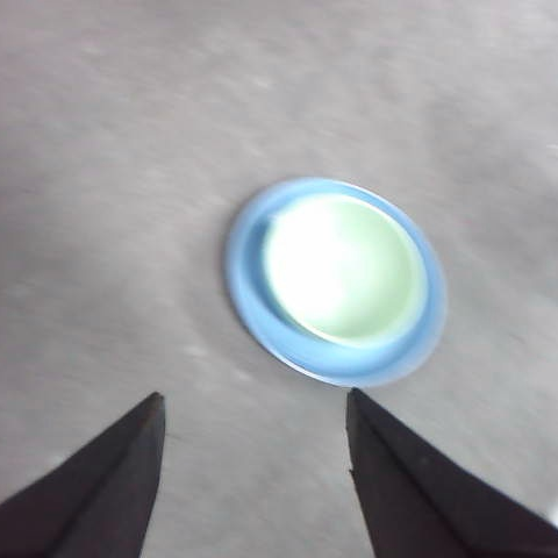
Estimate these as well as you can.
> Which do the jaws come closer to, the bowl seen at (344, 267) or the plate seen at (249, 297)?
plate
